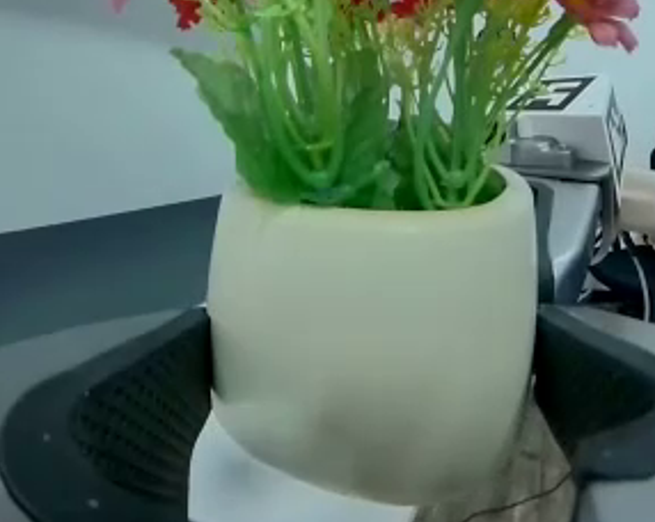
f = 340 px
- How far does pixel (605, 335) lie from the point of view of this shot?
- 0.073 m from the camera.
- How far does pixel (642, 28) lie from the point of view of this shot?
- 1.107 m from the camera.
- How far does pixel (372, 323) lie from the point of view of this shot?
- 0.075 m from the camera.
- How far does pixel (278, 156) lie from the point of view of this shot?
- 0.078 m from the camera.
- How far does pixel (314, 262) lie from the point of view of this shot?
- 0.075 m from the camera.
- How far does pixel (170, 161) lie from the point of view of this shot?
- 0.987 m from the camera.
